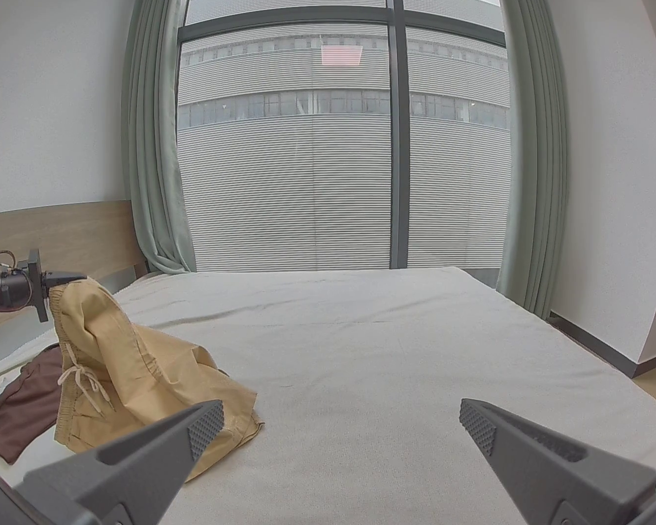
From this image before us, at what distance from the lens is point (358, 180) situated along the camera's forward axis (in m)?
1.513

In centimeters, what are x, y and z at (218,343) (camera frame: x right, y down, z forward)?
(-32.0, 23.4, 69.3)

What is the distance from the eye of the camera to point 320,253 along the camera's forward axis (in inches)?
62.70

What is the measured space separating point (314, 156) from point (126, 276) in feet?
4.352

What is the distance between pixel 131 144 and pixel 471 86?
2.074 meters

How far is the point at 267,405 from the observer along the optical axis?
0.462 meters

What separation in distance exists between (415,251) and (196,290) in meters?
1.214

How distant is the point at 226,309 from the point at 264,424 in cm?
58.9

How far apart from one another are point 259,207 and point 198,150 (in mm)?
545

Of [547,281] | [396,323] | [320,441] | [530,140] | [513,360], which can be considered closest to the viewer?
[320,441]

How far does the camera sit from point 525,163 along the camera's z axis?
1.208 metres

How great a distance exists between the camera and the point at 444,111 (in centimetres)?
130.1

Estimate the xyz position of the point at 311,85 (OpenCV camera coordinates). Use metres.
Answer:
(-0.110, -1.073, 1.374)

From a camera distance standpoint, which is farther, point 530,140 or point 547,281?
point 547,281

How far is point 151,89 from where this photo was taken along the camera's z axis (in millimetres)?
1188

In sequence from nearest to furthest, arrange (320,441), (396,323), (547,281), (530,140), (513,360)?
(320,441)
(513,360)
(396,323)
(530,140)
(547,281)

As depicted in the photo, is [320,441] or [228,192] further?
[228,192]

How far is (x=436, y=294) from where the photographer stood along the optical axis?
1.003 metres

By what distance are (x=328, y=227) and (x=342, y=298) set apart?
2.162 feet

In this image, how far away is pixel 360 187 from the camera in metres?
1.521

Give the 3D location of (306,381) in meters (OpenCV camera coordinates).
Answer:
(-0.049, 0.262, 0.531)

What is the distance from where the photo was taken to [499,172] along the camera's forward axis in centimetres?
134.5

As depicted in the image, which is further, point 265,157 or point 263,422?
point 265,157
